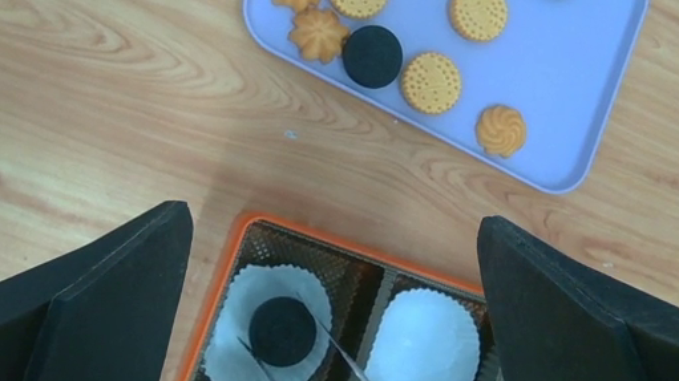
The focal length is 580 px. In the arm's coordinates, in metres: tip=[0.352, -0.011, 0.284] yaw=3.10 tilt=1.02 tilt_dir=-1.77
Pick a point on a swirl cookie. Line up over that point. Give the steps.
Swirl cookie: pixel (501, 129)
Spot straight below the gripper: (246, 220)
Offset right in the image ≈ 0.202 m
Offset up in the image ≈ 0.076 m
Image right, in the arm's axes = (cos(yaw), sin(yaw)) = (cos(3.10), sin(3.10)) = (-0.999, 0.042)
Image up, in the arm's axes = (-sin(yaw), cos(yaw)) = (-0.042, -0.999)
Move = offset right * image right + offset up * image up = 0.202 * (-0.999, 0.042) + 0.076 * (-0.042, -0.999) = (-0.205, -0.067) m
Goal = tip + move = (0.352, -0.011) + (-0.205, -0.067) = (0.147, -0.078) m
Length of the move = sqrt((-0.205)^2 + (-0.067)^2) = 0.216 m
Lined up to begin with (within 0.02 m)? 0.216 >= 0.02, so no
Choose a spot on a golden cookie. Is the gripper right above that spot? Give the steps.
Golden cookie: pixel (431, 77)
Spot straight below the gripper: (246, 220)
Offset right in the image ≈ 0.139 m
Offset up in the image ≈ 0.112 m
Image right, in the arm's axes = (cos(yaw), sin(yaw)) = (cos(3.10), sin(3.10)) = (-0.999, 0.042)
Image up, in the arm's axes = (-sin(yaw), cos(yaw)) = (-0.042, -0.999)
Move = offset right * image right + offset up * image up = 0.139 * (-0.999, 0.042) + 0.112 * (-0.042, -0.999) = (-0.144, -0.106) m
Goal = tip + move = (0.352, -0.011) + (-0.144, -0.106) = (0.208, -0.117) m
Length of the move = sqrt((-0.144)^2 + (-0.106)^2) = 0.179 m
Lined up (within 0.02 m)? 0.179 >= 0.02, so no
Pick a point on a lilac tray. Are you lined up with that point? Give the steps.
Lilac tray: pixel (549, 69)
Spot straight below the gripper: (246, 220)
Offset right in the image ≈ 0.250 m
Offset up in the image ≈ 0.130 m
Image right, in the arm's axes = (cos(yaw), sin(yaw)) = (cos(3.10), sin(3.10)) = (-0.999, 0.042)
Image up, in the arm's axes = (-sin(yaw), cos(yaw)) = (-0.042, -0.999)
Move = offset right * image right + offset up * image up = 0.250 * (-0.999, 0.042) + 0.130 * (-0.042, -0.999) = (-0.255, -0.119) m
Goal = tip + move = (0.352, -0.011) + (-0.255, -0.119) = (0.097, -0.130) m
Length of the move = sqrt((-0.255)^2 + (-0.119)^2) = 0.281 m
Lined up (within 0.02 m)? 0.281 >= 0.02, so no
